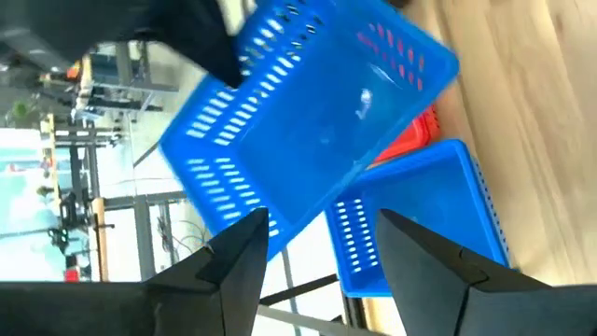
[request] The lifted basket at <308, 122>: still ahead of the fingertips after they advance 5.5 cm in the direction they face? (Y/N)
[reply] Y
